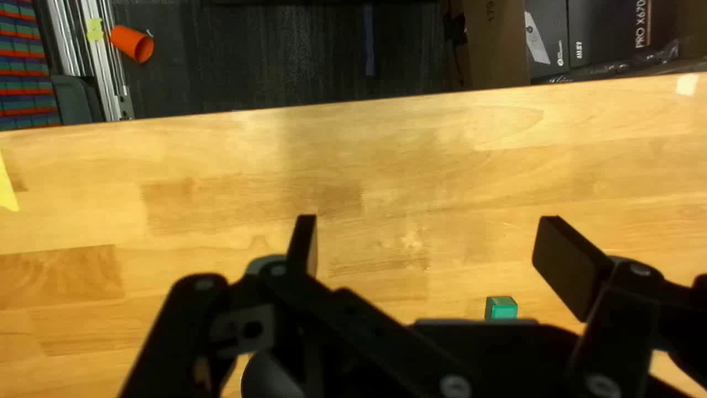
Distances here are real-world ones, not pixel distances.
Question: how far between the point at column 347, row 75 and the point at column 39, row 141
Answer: Approx. 1.10m

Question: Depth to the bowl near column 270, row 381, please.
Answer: Approx. 0.54m

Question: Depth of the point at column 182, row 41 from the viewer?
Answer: Approx. 1.41m

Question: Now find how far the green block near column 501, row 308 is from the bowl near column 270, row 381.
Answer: Approx. 0.32m

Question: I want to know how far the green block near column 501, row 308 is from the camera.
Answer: Approx. 0.53m

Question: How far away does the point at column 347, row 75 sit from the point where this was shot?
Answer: Approx. 1.45m

